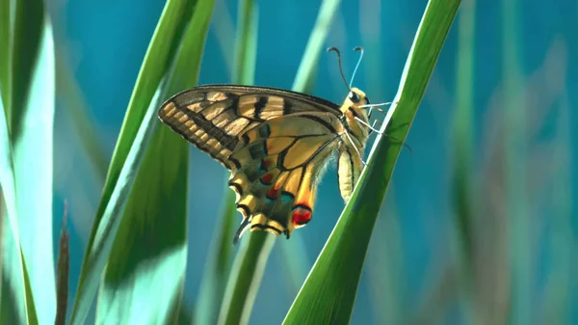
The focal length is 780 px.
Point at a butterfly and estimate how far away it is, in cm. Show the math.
Pixel: (274, 146)
Edge pixels: (160, 119), (362, 163)
Size in pixels = √((362 - 160)² + (163 - 119)²) = 207 px
Actual size ≈ 4.5 cm
Distance = focal length · actual size / size in pixels = 780 · 4.5 / 207 = 17.0 cm
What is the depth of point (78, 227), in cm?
18.2
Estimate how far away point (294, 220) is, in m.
0.17
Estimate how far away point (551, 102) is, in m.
0.18
